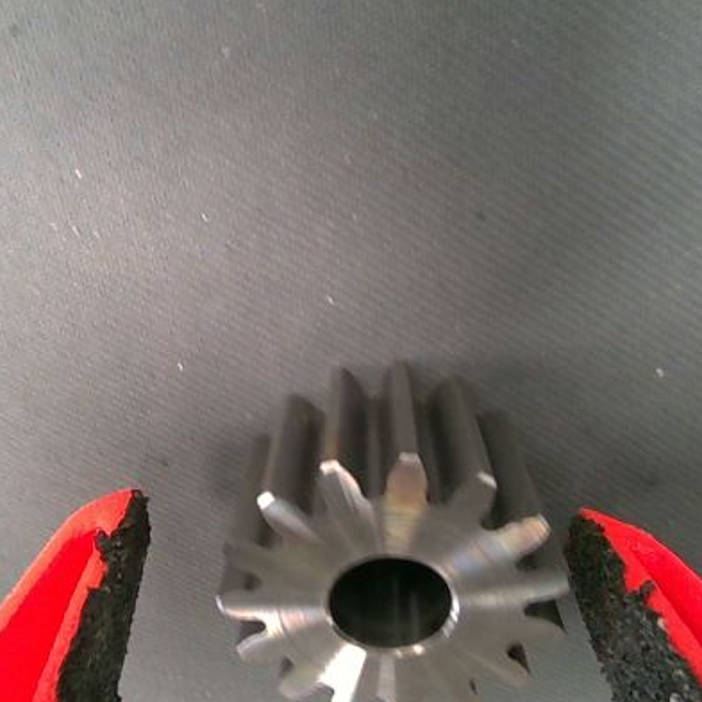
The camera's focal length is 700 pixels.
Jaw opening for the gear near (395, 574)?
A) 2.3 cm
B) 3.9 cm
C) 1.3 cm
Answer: B
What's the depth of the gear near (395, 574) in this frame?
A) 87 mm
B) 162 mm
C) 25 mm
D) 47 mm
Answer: A
